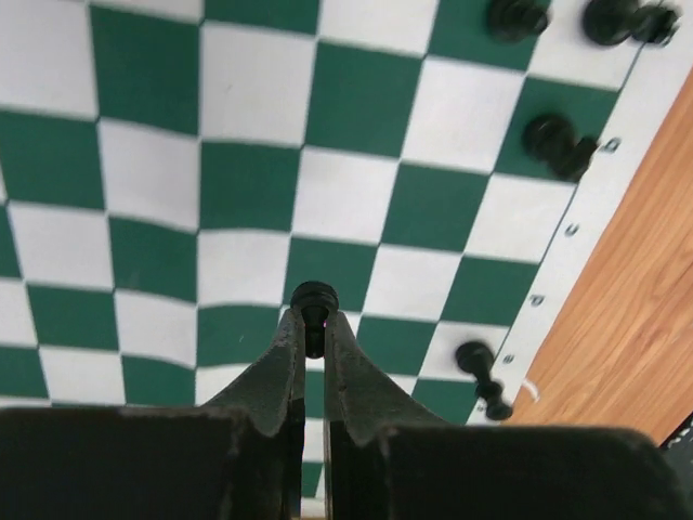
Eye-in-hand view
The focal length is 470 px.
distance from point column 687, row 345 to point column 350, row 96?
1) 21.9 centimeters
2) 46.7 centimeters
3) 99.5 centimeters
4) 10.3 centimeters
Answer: 1
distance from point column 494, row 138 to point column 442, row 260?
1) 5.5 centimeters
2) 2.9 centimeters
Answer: 1
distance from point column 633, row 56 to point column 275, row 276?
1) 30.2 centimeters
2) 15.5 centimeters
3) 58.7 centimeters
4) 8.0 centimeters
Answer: 2
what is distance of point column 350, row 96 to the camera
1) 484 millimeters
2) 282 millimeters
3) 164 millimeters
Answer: 3
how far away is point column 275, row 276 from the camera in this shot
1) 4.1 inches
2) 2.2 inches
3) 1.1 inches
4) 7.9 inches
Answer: 4
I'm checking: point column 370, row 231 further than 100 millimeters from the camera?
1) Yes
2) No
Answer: 1
